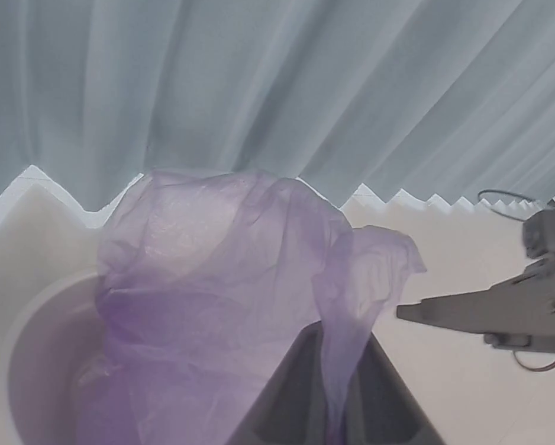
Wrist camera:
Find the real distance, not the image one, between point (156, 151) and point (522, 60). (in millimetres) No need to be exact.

797

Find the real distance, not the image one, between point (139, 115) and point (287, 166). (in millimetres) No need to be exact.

276

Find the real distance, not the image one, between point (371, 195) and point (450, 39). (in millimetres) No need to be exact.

529

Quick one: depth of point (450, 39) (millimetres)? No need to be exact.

434

